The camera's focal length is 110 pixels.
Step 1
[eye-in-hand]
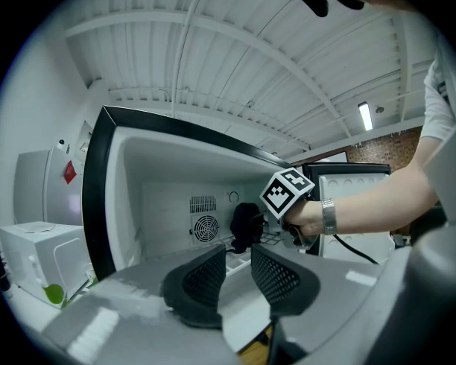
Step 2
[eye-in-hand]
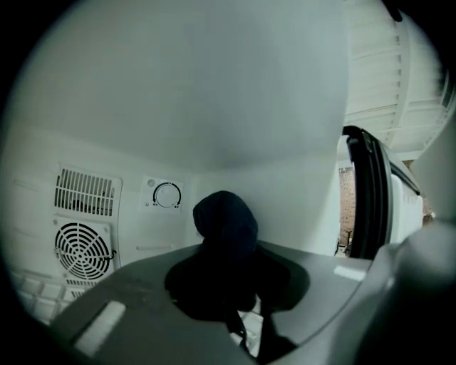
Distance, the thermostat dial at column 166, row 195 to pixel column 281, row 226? The thermostat dial at column 166, row 195 and pixel column 281, row 226 are 0.16 meters apart.
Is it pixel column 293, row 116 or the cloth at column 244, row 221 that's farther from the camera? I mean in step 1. Measured from the camera, the farther of pixel column 293, row 116 and the cloth at column 244, row 221 is pixel column 293, row 116.
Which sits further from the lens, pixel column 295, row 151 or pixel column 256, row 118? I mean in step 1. As for pixel column 256, row 118 and pixel column 295, row 151, the farther away is pixel column 295, row 151.
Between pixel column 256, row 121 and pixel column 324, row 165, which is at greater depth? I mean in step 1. For pixel column 256, row 121 versus pixel column 324, row 165, the deeper object is pixel column 256, row 121.
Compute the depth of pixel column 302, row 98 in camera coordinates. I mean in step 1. The estimated depth of pixel column 302, row 98 from the camera is 1.61 meters.
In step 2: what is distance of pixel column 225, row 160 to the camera The distance from the camera to pixel column 225, row 160 is 0.12 meters.
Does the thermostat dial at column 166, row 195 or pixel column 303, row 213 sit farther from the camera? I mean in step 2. Between pixel column 303, row 213 and the thermostat dial at column 166, row 195, the one that lies farther from the camera is the thermostat dial at column 166, row 195.
